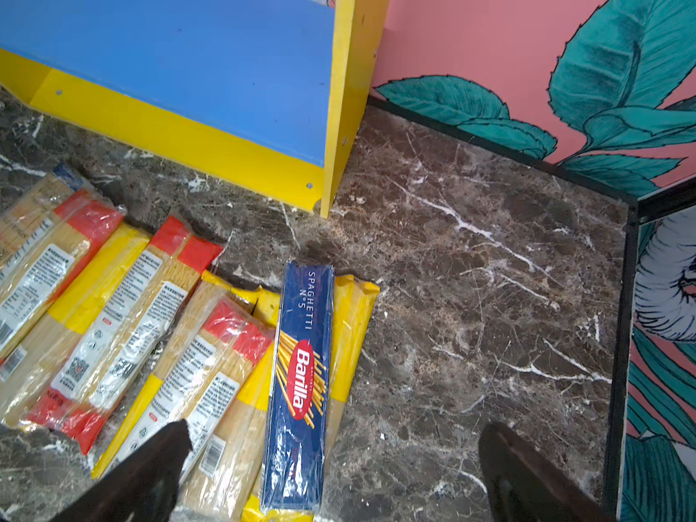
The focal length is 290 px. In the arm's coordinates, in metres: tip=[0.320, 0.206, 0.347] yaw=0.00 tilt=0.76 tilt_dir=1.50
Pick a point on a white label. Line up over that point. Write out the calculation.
White label: at (97, 339)
Going straight down, the gripper lands at: (318, 382)
Gap right in the picture ≈ -0.283 m
Gap up in the picture ≈ 0.044 m
Picture right, in the arm's axes = (cos(yaw), sin(yaw)) = (cos(0.00), sin(0.00)) = (1.000, 0.000)
Picture up, in the arm's axes = (-sin(yaw), cos(yaw)) = (0.000, 1.000)
Move = gap right × picture right + gap up × picture up = -0.283 × (1.000, 0.000) + 0.044 × (0.000, 1.000) = (-0.283, 0.044) m
Goal = tip + move = (0.320, 0.206) + (-0.283, 0.044) = (0.037, 0.250) m
Length of the move = √((-0.283)² + 0.044²) = 0.286 m
Lined up before the move (within 0.02 m)? 0.286 ≥ 0.02, so no
